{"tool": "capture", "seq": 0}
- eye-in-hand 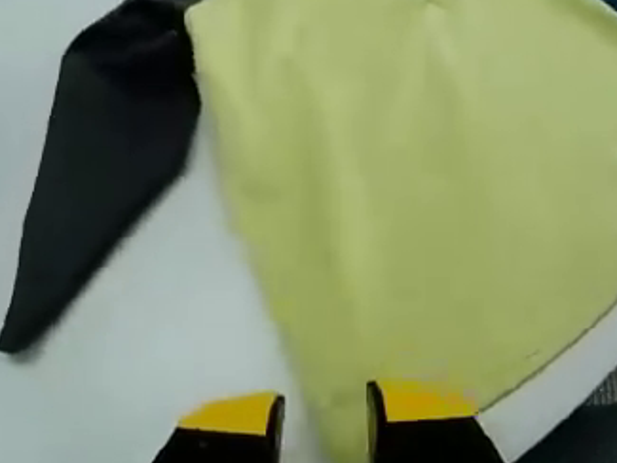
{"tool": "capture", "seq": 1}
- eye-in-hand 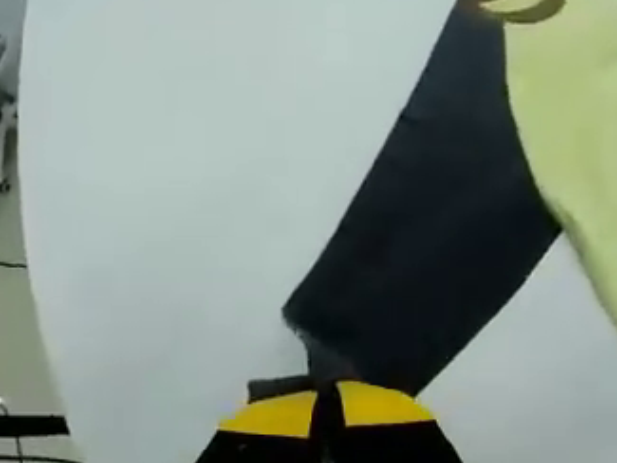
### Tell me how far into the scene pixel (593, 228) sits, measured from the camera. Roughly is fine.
23 cm

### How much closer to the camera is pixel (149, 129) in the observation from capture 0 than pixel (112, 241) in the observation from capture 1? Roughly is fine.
11 cm

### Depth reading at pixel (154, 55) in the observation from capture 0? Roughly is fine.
23 cm

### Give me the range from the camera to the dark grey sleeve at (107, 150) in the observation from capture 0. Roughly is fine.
21 cm

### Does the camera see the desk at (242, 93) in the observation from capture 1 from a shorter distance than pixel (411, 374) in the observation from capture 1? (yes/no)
no

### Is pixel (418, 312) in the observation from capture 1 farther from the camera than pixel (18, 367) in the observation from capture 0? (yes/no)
yes

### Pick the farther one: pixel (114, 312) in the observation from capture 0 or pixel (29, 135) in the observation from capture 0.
pixel (29, 135) in the observation from capture 0

